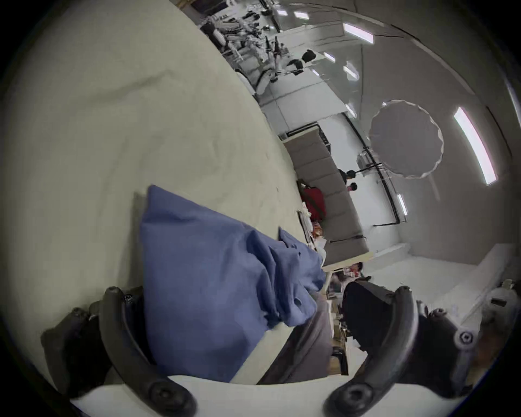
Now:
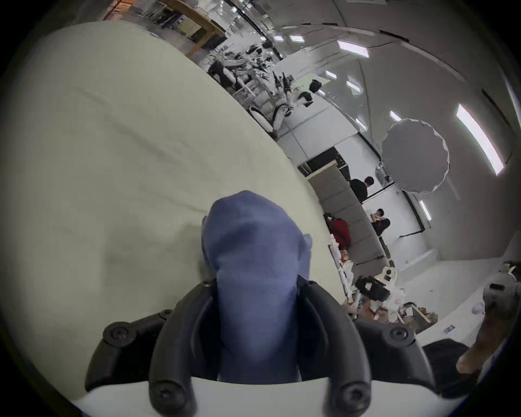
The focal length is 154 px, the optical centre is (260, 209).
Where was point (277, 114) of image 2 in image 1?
[262, 79]
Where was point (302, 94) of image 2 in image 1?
[292, 61]
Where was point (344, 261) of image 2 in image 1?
[316, 236]
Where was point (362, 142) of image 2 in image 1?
[348, 126]
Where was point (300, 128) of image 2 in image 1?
[285, 99]
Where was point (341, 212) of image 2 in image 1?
[318, 181]
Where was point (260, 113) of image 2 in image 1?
[244, 76]
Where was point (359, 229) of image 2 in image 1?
[336, 202]
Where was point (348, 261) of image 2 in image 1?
[320, 237]
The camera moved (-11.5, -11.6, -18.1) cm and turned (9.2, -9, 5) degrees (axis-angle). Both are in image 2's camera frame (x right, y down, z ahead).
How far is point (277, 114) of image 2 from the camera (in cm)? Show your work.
In image 1: (262, 79)
Lens distortion: too large to triangulate
Depth ~ 234.6 cm
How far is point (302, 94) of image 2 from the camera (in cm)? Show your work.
In image 1: (292, 61)
Lens distortion: too large to triangulate
Depth ~ 199.5 cm
